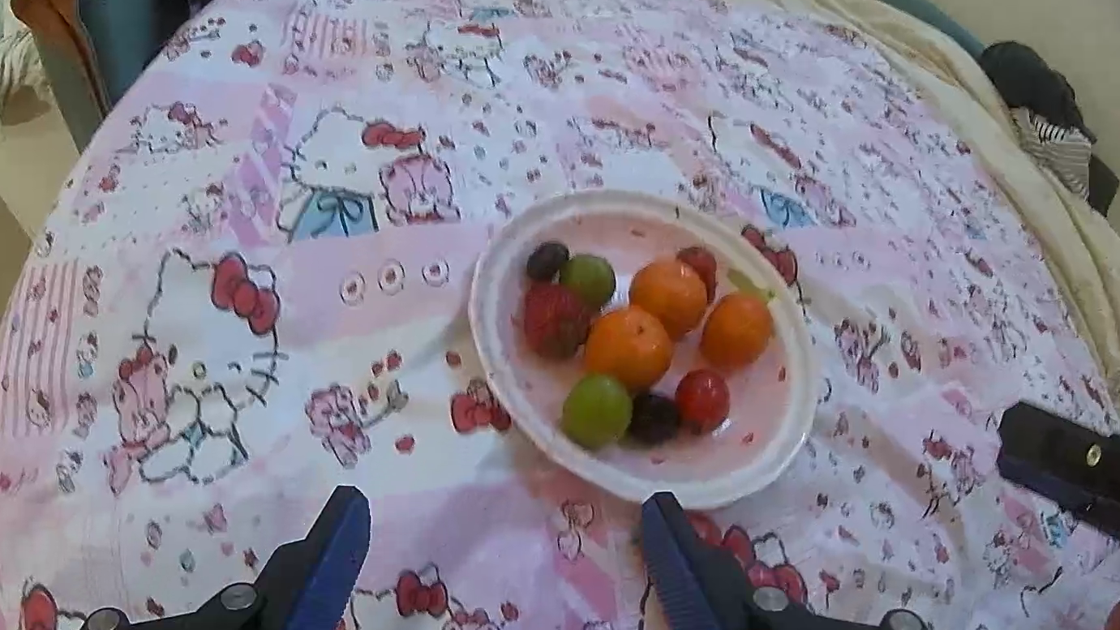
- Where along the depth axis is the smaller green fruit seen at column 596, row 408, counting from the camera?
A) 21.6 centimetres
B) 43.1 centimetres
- A
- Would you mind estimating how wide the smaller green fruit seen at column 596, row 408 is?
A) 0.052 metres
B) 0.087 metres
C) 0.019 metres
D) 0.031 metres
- D
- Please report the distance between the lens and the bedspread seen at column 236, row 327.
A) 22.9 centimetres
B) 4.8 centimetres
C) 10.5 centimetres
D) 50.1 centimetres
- A
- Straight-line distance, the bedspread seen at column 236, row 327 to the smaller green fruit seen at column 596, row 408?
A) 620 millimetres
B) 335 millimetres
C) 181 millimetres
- C
